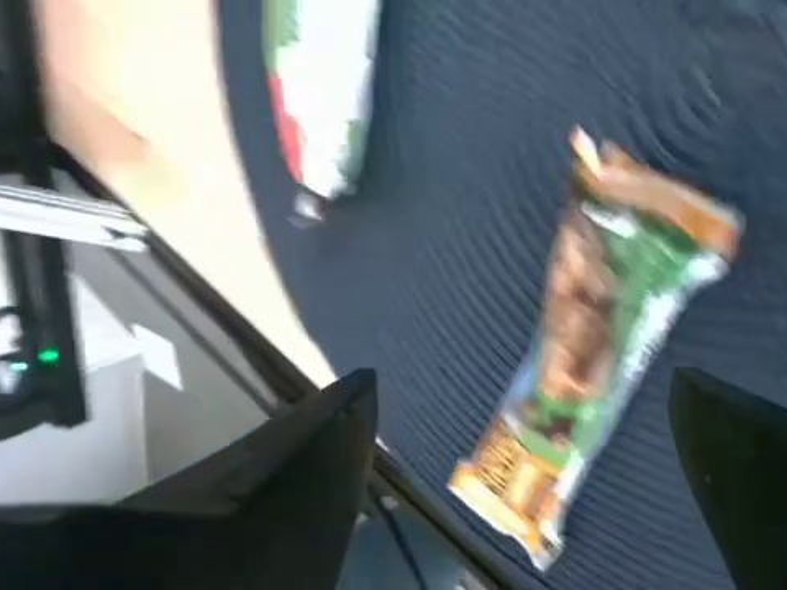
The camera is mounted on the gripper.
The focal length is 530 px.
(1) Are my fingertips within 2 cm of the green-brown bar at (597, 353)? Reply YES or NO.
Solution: NO
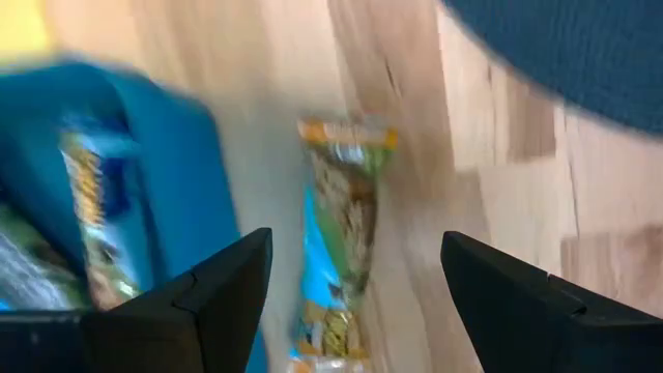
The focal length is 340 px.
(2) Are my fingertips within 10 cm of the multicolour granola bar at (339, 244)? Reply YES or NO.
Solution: YES
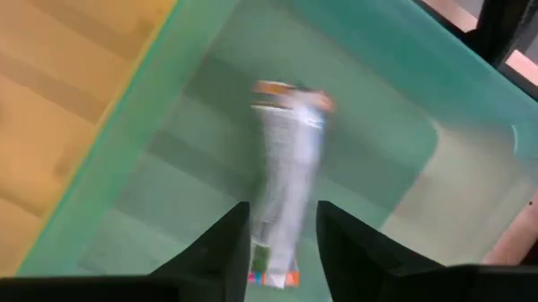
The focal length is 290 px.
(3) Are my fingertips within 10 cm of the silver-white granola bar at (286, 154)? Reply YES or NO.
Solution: YES
